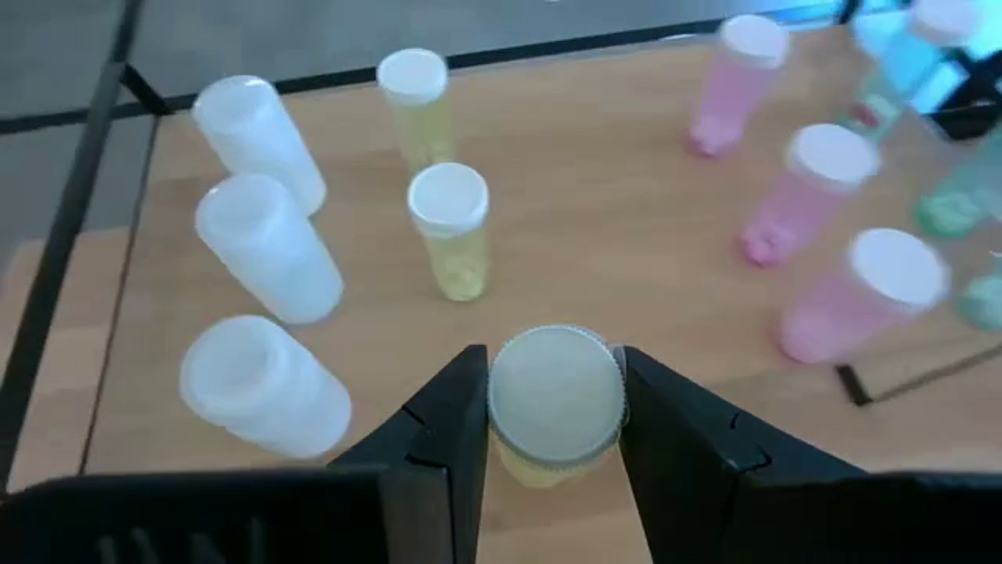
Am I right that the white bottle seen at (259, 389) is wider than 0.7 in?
Yes.
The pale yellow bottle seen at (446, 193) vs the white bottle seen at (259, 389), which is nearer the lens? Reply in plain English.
That would be the white bottle.
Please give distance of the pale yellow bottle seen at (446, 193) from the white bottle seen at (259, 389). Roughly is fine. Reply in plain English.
Straight line: 3 in.
